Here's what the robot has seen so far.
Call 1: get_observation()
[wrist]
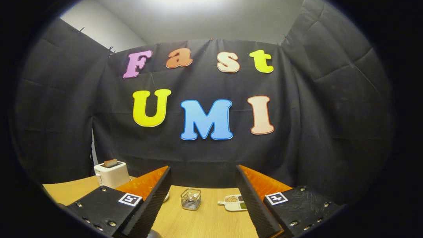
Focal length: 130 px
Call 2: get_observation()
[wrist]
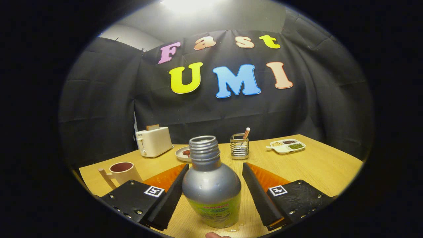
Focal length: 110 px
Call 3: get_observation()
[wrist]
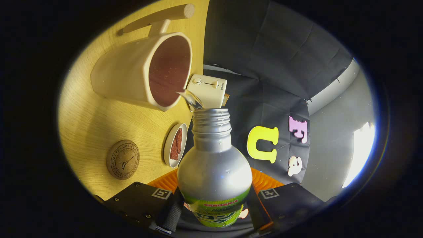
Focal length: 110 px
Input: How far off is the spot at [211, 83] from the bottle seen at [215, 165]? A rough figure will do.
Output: 403 mm
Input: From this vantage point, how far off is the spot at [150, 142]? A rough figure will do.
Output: 218 mm
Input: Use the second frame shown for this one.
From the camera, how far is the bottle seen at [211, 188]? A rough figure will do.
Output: 83 mm
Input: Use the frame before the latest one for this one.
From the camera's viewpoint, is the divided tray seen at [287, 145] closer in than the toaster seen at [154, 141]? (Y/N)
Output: Y
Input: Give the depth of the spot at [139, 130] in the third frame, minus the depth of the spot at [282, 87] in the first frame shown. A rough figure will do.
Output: -655 mm
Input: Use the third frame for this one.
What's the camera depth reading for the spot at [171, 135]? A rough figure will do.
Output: 307 mm
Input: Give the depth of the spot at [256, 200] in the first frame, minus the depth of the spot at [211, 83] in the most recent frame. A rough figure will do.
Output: -335 mm
